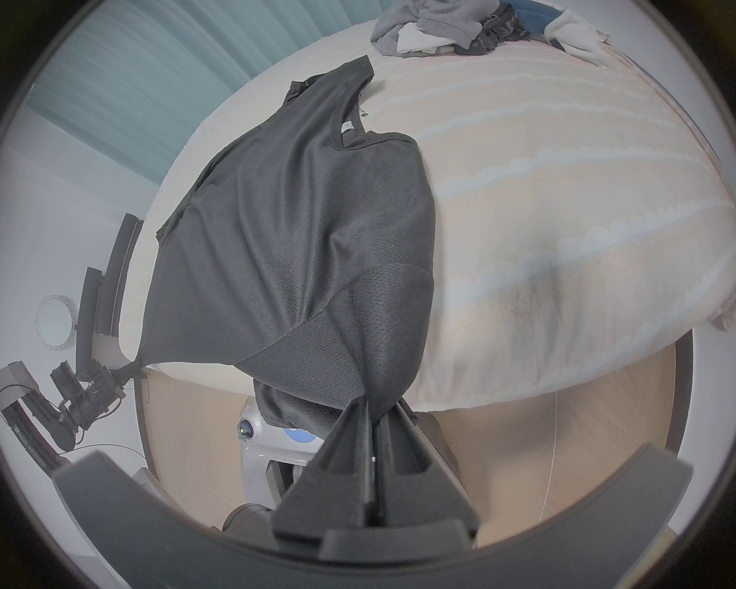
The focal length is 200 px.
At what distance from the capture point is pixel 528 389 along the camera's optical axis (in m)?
0.095

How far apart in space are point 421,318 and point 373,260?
4.3 centimetres

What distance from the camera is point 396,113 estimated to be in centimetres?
16.4

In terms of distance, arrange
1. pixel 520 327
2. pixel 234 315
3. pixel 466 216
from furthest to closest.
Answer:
pixel 234 315
pixel 466 216
pixel 520 327

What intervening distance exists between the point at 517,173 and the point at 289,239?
188 millimetres

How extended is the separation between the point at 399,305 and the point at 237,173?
31.5 cm

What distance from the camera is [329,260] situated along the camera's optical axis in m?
0.133

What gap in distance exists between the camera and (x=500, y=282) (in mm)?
105

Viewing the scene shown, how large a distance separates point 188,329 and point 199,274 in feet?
0.226

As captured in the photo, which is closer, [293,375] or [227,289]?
[293,375]

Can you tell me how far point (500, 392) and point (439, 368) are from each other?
43 mm

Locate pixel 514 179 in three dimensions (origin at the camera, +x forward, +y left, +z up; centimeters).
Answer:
(11.2, -10.8, 8.5)

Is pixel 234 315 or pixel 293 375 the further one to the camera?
pixel 234 315

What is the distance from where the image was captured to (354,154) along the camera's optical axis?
150mm

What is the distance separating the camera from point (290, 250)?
15.3 cm

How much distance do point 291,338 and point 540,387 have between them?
0.548 ft

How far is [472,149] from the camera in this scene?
5.02 inches

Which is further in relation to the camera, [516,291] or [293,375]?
[293,375]

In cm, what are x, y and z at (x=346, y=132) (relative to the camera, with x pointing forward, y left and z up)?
(17.9, 2.3, 17.8)

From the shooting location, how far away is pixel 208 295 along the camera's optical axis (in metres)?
0.181

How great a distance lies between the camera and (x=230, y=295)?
0.167m

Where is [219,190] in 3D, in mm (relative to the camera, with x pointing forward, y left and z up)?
(252, 241, 170)

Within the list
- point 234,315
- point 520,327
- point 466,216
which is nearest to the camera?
point 520,327
